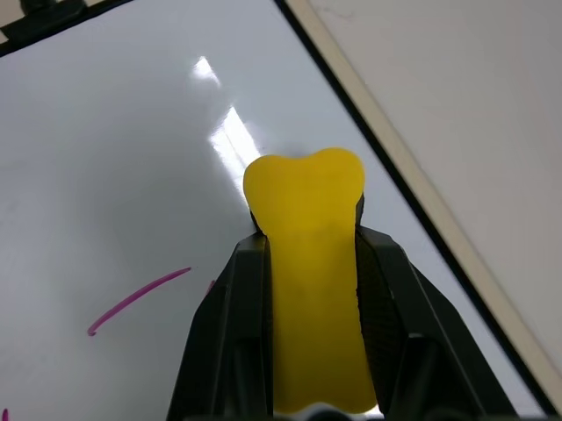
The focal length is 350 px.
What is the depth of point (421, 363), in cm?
6.2
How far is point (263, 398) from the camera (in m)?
0.07
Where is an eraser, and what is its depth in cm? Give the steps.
Position in the image: (307, 264)
Edge pixels: (303, 157), (315, 402)
Size in pixels = √((315 - 303)² + (402 - 157)²) = 245 px
Physical size ≈ 6.2 cm
Distance from the camera = focal length × physical size / size in pixels = 350 × 6.2 / 245 = 8.9 cm
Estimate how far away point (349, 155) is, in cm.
9.6
